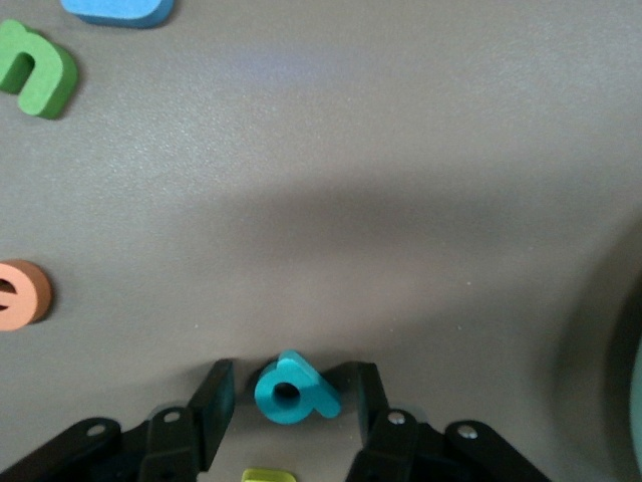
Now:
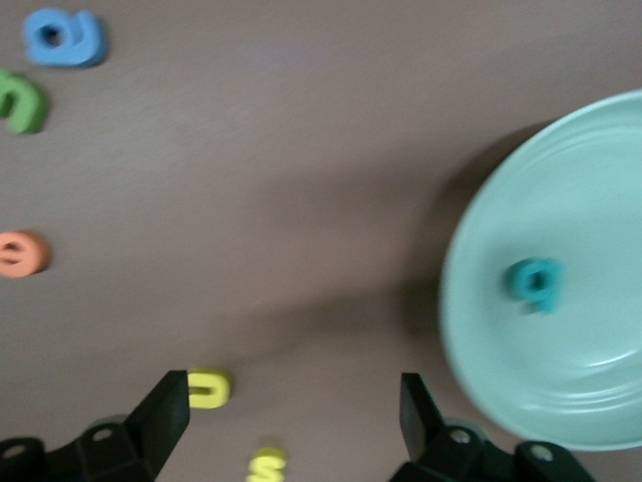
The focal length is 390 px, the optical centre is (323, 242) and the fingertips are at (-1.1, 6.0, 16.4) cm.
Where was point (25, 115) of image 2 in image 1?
[45, 91]
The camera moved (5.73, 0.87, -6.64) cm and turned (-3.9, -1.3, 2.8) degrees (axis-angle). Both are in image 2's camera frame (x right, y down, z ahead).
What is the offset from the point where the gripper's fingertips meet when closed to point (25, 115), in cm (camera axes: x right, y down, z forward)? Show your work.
Match in image 1: (45, 91)
Lens distortion: small
Corrected for the turn = (45, 91) rotated by (3.9, 1.3, -2.8) degrees = (43, 76)
Shift in y = 76 − 115 = -39 px
Pixels from centre = 76 − 242 = -166 px
Depth = (focal length × move down − pixels from centre × move ahead) / shift = (390 × 0.87 − (-166) × (-6.64)) / (-39) = (339.3 − 1102.24) / (-39) = -762.94 / (-39) = 19.6 cm
Right of the camera ≈ -15.2 cm
Down from the camera ≈ -6.4 cm
Offset = (right, down, depth) − fingertips = (-15.2, -6.4, 19.6) − (-1.1, 6.0, 16.4) = (-14.1, -12.4, 3.2) cm
Between the fingers? no
